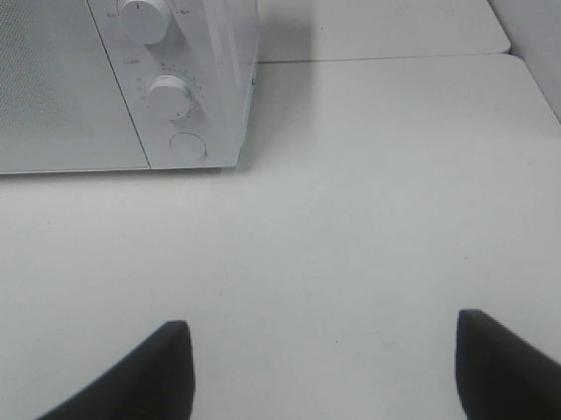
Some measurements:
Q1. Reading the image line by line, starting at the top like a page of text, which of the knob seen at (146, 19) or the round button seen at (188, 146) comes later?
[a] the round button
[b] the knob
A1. a

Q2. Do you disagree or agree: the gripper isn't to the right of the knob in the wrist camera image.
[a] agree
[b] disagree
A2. b

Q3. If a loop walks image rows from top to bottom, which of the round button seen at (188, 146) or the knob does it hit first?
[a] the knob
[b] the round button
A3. a

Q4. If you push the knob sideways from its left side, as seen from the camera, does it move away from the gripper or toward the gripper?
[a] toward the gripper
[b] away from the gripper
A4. a

